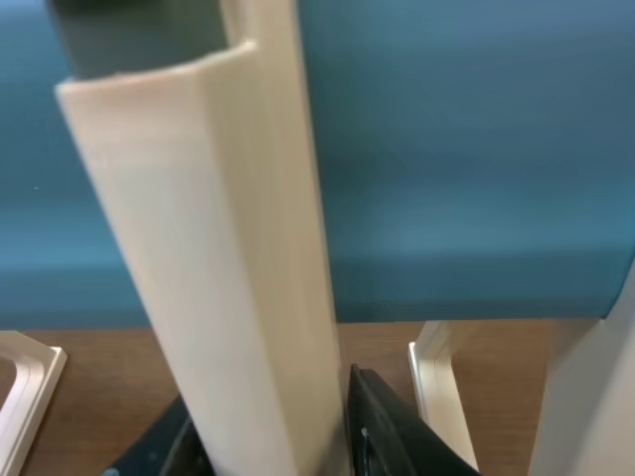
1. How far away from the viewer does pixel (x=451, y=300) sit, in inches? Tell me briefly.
Relative to the camera, pixel (x=451, y=300) sits at a depth of 3.6 inches.
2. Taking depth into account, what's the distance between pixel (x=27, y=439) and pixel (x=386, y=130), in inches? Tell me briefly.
Between pixel (x=27, y=439) and pixel (x=386, y=130), the distance is 13.2 inches.
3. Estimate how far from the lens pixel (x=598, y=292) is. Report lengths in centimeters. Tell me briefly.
The camera is separated from pixel (x=598, y=292) by 8.4 centimeters.
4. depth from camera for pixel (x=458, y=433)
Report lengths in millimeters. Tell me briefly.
Looking through the camera, pixel (x=458, y=433) is about 277 millimeters away.
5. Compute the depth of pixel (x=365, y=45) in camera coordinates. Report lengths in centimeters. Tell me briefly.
Relative to the camera, pixel (x=365, y=45) sits at a depth of 6.8 centimeters.
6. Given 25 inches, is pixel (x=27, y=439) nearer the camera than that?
Yes
